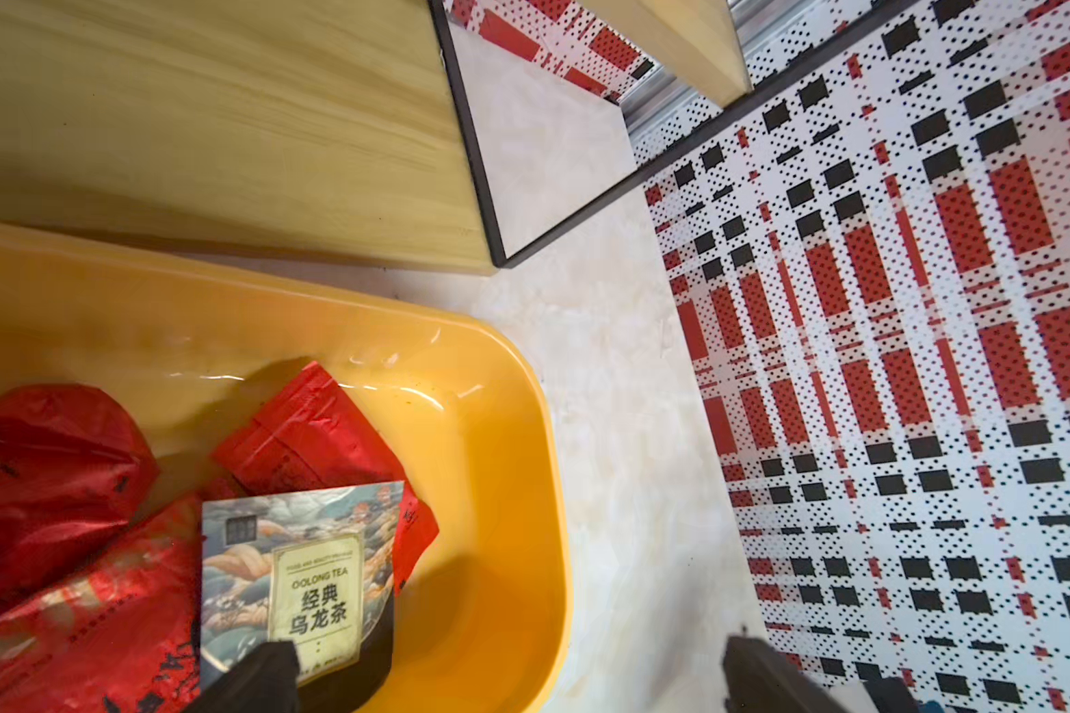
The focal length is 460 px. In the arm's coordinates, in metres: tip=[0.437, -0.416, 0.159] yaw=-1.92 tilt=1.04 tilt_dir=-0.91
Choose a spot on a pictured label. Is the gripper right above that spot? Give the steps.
Pictured label: pixel (306, 585)
Going straight down, the gripper lands at: (306, 628)
Offset right in the image ≈ -0.004 m
Offset up in the image ≈ 0.013 m
Image right, in the arm's axes = (cos(yaw), sin(yaw)) = (cos(-1.92), sin(-1.92)) = (-0.342, -0.940)
Image up, in the arm's axes = (-sin(yaw), cos(yaw)) = (0.940, -0.342)
Move = offset right × image right + offset up × image up = -0.004 × (-0.342, -0.940) + 0.013 × (0.940, -0.342) = (0.014, -0.001) m
Goal = tip + move = (0.437, -0.416) + (0.014, -0.001) = (0.451, -0.417) m
Length of the move = √(0.014² + (-0.001)²) = 0.014 m
Lined up (within 0.02 m)? 0.014 < 0.02, so yes
